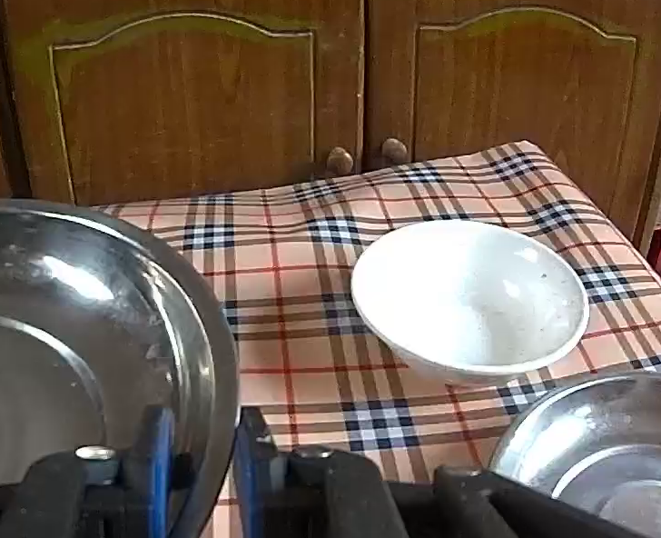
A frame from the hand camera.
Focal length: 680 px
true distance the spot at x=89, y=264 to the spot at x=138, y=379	4.5 centimetres.
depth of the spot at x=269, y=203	62.5 centimetres.
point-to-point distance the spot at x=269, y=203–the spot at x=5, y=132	32.3 centimetres.
